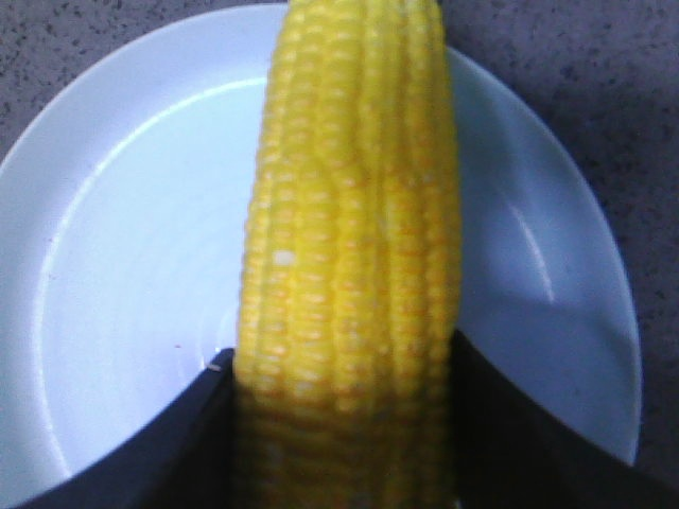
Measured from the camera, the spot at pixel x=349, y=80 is 10 cm away.
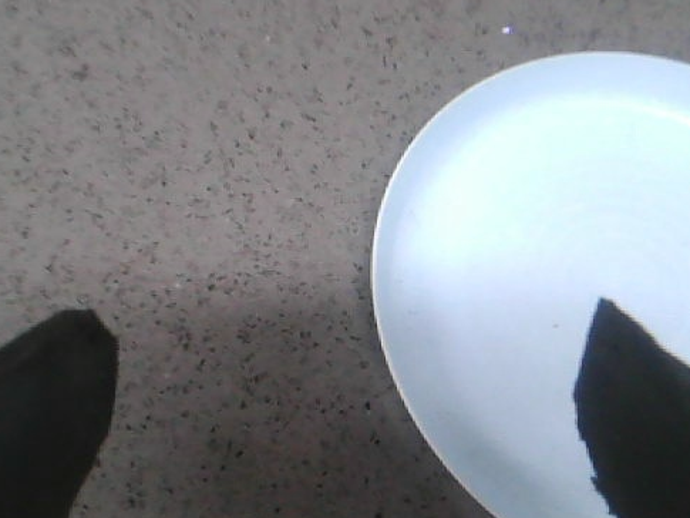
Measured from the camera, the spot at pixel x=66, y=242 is 25 cm away.
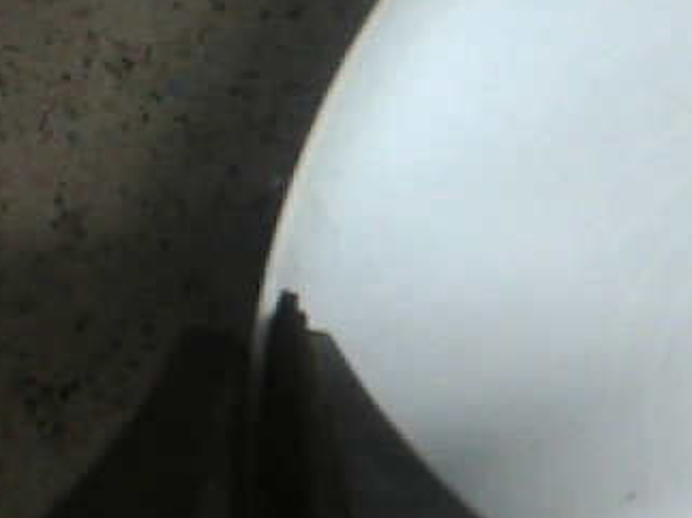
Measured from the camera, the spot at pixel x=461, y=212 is 16 cm away.
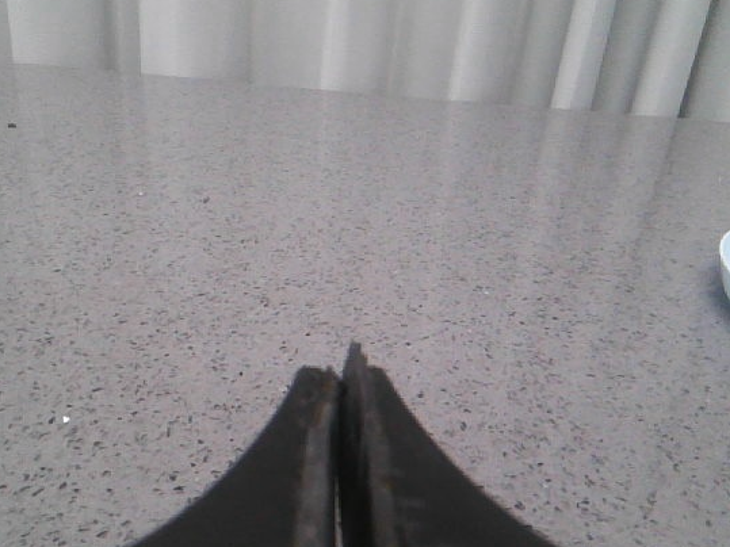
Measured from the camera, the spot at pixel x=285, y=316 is 28 cm away.
